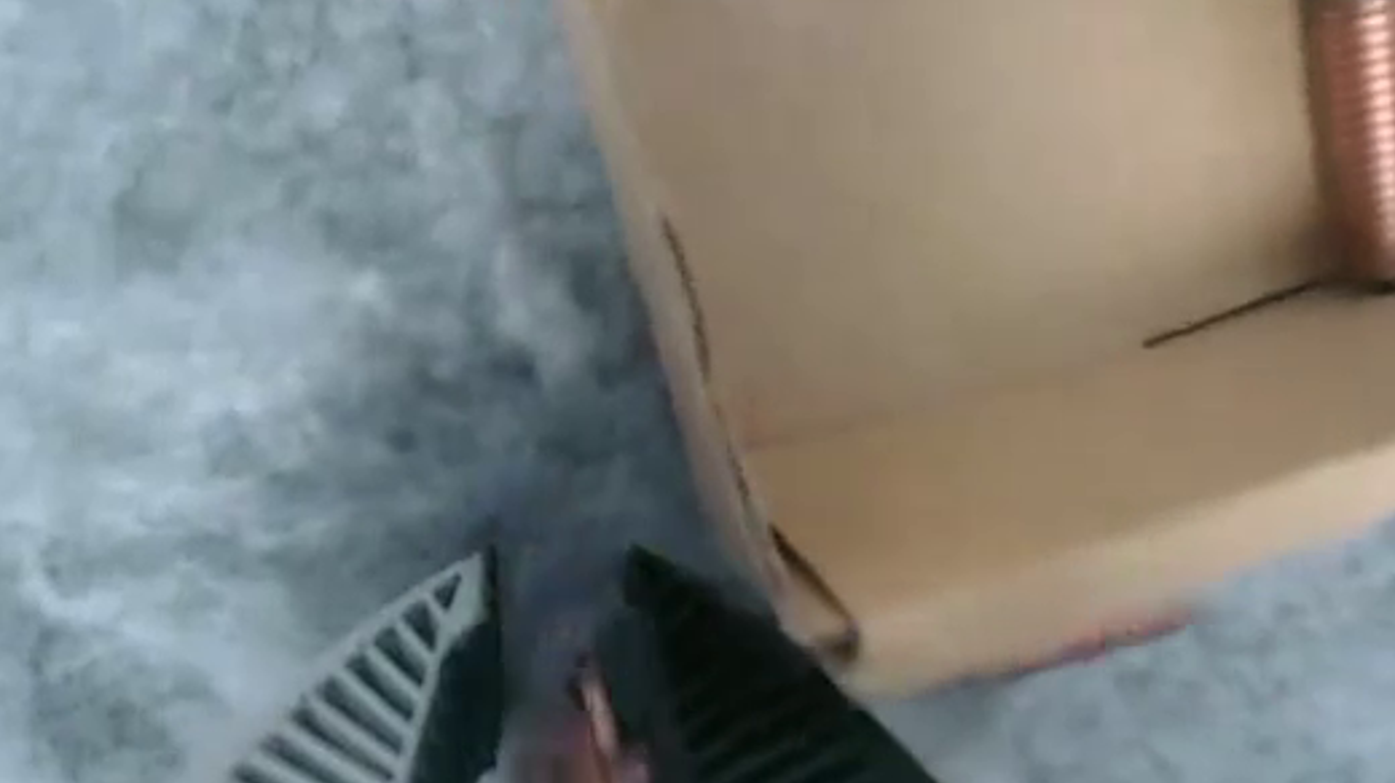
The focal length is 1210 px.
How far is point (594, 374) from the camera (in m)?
0.126
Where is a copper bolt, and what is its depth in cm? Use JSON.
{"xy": [1364, 22], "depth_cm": 12.1}
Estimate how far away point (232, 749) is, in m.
0.096
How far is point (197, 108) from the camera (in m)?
0.119
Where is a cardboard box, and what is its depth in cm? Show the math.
Pixel: (945, 97)
Edge pixels: (640, 276), (1302, 74)
Size in the image = √((1302 − 640)² + (276 − 74)²) = 692 px
True size ≈ 7.4 cm
Depth = focal length × true size / size in the image = 1210 × 7.4 / 692 = 12.9 cm
